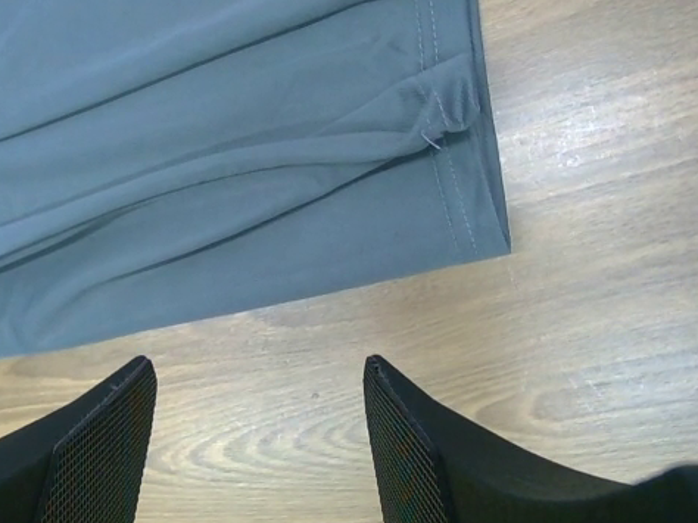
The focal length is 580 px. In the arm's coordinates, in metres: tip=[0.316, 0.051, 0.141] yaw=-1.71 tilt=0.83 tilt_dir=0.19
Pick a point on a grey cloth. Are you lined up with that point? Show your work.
Grey cloth: pixel (77, 140)
Going straight down, the gripper lands at: (358, 307)
Offset right in the picture ~ -0.150 m
Offset up in the picture ~ 0.085 m
Picture right, in the arm's axes = (cos(yaw), sin(yaw)) = (cos(-1.71), sin(-1.71)) = (-0.139, -0.990)
Picture up, in the arm's axes = (-sin(yaw), cos(yaw)) = (0.990, -0.139)
Move = offset right * picture right + offset up * picture up = -0.150 * (-0.139, -0.990) + 0.085 * (0.990, -0.139) = (0.105, 0.137) m
Target = tip + move = (0.316, 0.051) + (0.105, 0.137) = (0.421, 0.188) m
Length of the move = sqrt(0.105**2 + 0.137**2) = 0.173 m
Lined up (within 0.02 m)? 0.173 >= 0.02, so no
